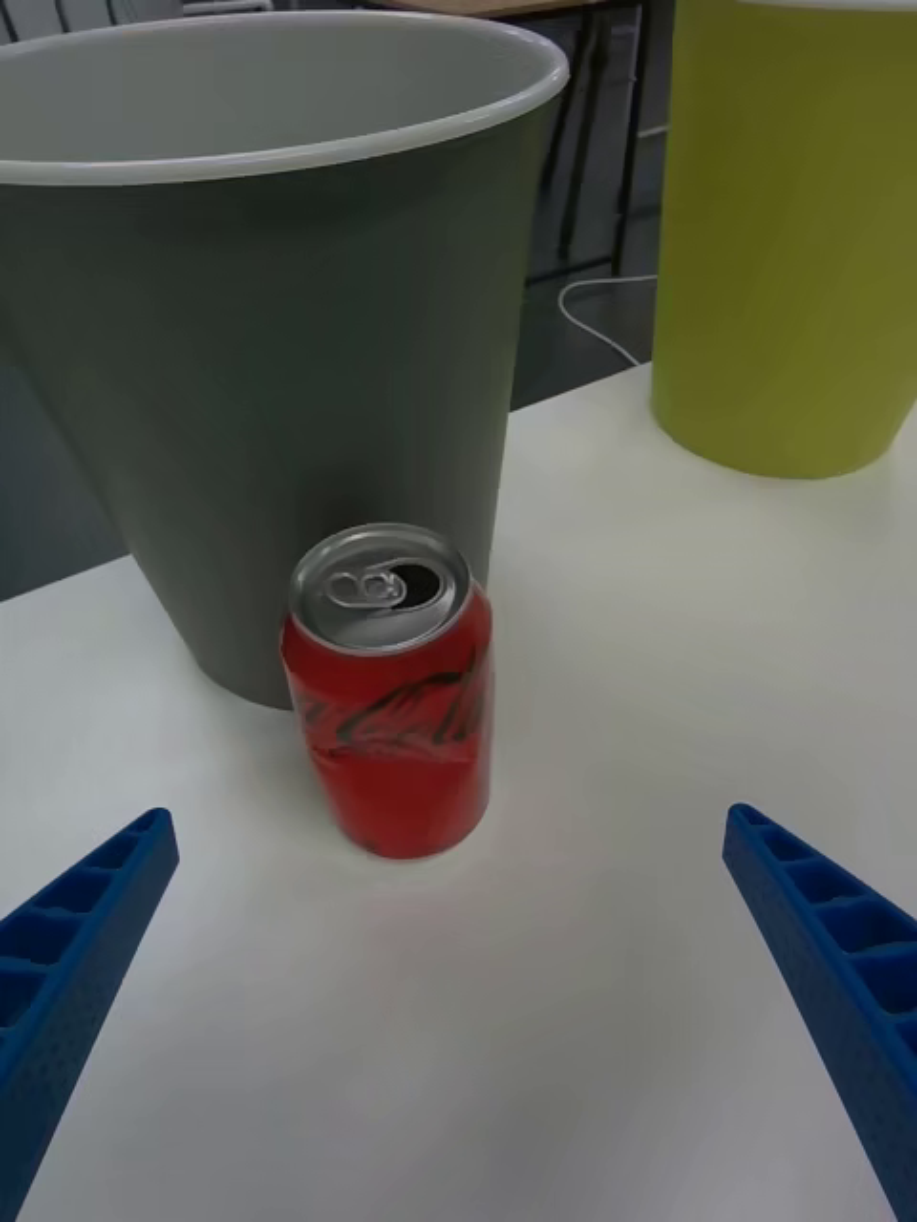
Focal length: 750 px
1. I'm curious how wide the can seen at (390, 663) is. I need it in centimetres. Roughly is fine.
Close to 6 cm.
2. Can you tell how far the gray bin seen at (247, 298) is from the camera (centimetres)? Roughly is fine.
I'd estimate 19 cm.
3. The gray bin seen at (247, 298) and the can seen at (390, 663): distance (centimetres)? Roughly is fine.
~10 cm
